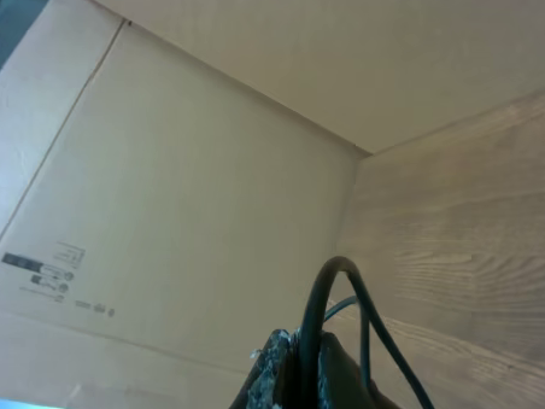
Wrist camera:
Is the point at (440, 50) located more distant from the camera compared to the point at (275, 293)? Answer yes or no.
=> no
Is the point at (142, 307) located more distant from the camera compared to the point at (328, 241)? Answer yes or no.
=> no
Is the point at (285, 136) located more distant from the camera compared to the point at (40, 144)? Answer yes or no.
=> yes
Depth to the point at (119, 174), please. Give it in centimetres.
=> In this image, the depth of the point at (119, 174) is roughly 88.2 cm.
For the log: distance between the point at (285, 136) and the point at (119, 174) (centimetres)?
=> Taking depth into account, the point at (285, 136) and the point at (119, 174) are 39.4 cm apart.
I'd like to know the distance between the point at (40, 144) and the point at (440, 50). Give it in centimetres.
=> distance from the point at (40, 144) to the point at (440, 50) is roughly 78.1 cm
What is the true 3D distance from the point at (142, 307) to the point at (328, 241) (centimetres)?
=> The segment joining the point at (142, 307) and the point at (328, 241) has a length of 46.4 cm.
